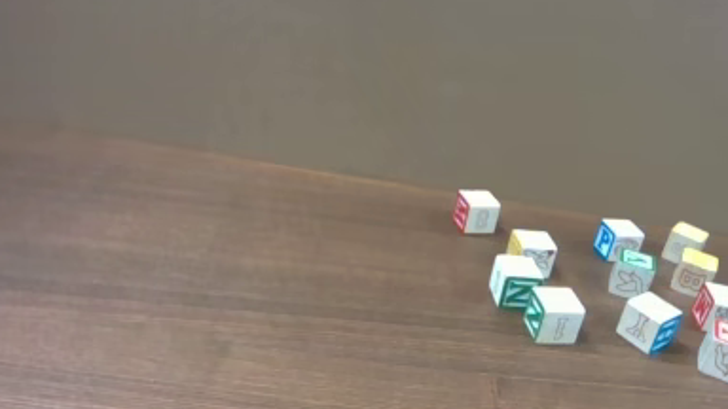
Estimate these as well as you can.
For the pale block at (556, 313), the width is 4 centimeters.
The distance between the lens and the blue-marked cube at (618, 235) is 55 centimeters.
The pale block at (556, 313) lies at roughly 42 centimeters from the camera.
